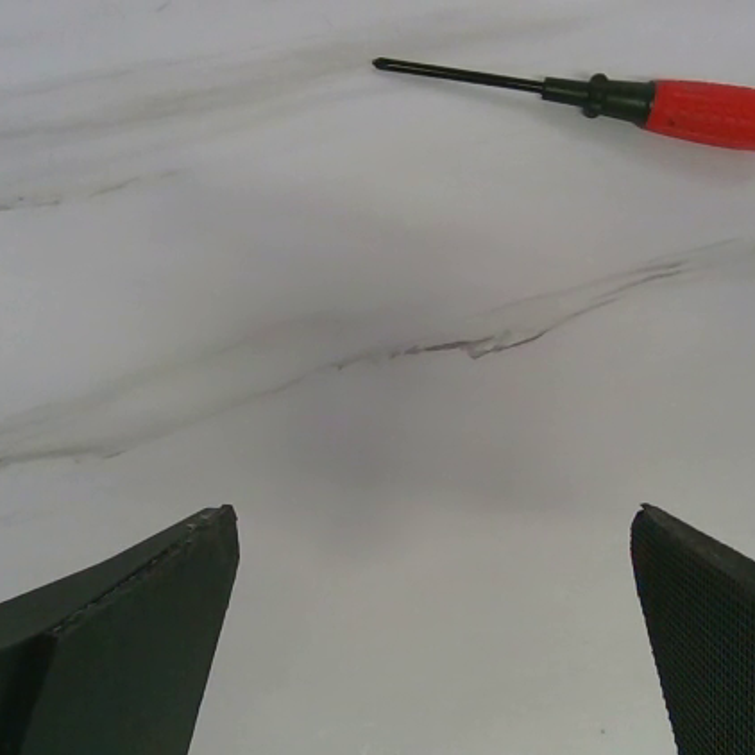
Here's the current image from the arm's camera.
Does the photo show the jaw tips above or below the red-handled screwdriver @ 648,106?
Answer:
Below.
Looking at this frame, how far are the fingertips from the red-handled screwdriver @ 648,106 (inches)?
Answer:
About 8.3 in.
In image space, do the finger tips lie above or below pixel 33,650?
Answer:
Above.
